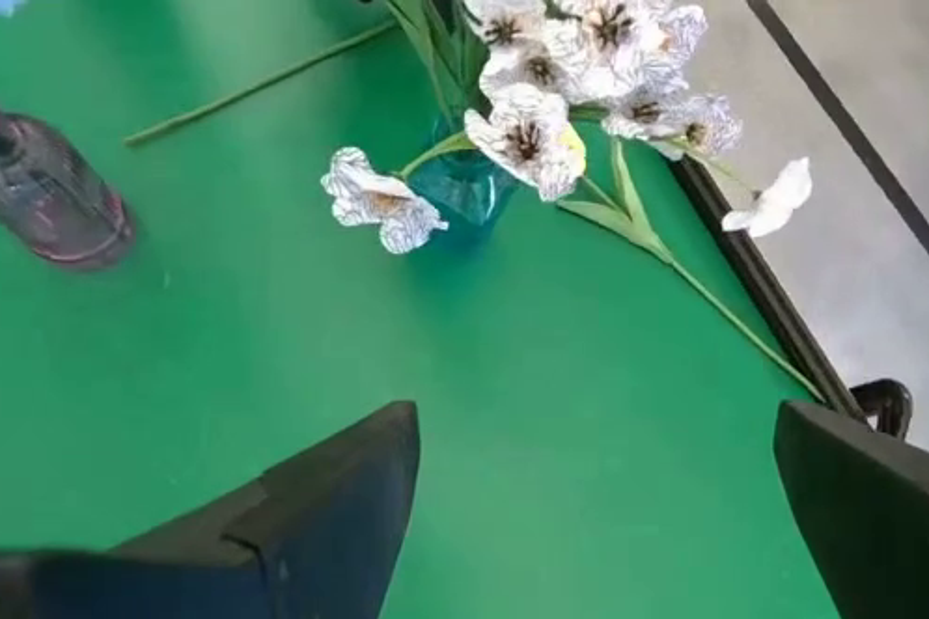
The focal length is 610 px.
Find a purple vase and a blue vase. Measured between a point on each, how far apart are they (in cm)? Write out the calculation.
Purple vase: at (23, 174), depth ≈ 34.1 cm
Blue vase: at (461, 183), depth ≈ 38.8 cm
Gap across the image ≈ 24.4 cm
Depth gap = 38.8 - 34.1 = 4.7 cm
Distance = √(gap across the image² + depth gap²) = √(24.4² + 4.7²) = 24.8 cm
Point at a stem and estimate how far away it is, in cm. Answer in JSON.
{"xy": [155, 131], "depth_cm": 46.2}
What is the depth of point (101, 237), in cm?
40.3
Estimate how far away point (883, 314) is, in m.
1.635
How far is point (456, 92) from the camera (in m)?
0.325
